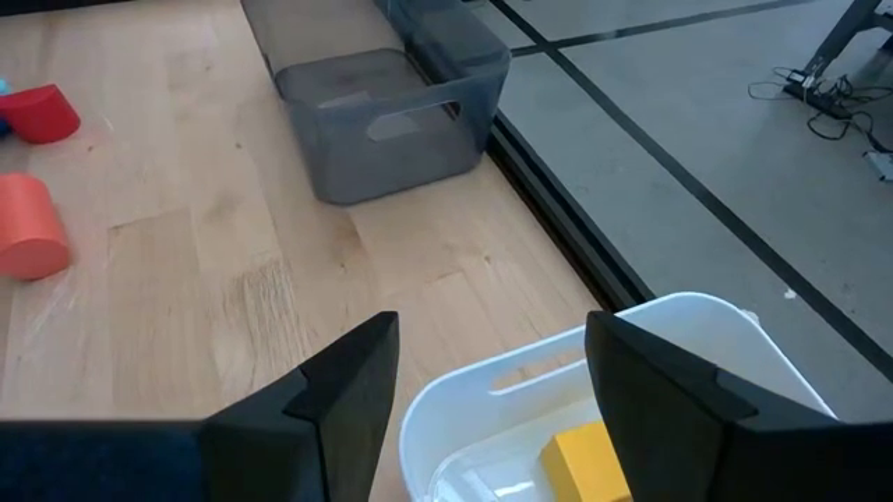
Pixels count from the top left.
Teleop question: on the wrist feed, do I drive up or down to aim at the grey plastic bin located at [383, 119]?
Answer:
Up.
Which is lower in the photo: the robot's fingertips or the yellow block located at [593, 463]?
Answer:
The yellow block located at [593, 463].
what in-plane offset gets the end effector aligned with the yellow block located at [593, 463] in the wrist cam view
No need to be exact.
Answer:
0.05 m right / 0.09 m down.
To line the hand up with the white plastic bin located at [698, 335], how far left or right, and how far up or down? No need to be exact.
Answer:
0.09 m right / 0.04 m down.
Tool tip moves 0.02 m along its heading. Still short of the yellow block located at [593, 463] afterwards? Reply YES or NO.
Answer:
YES.
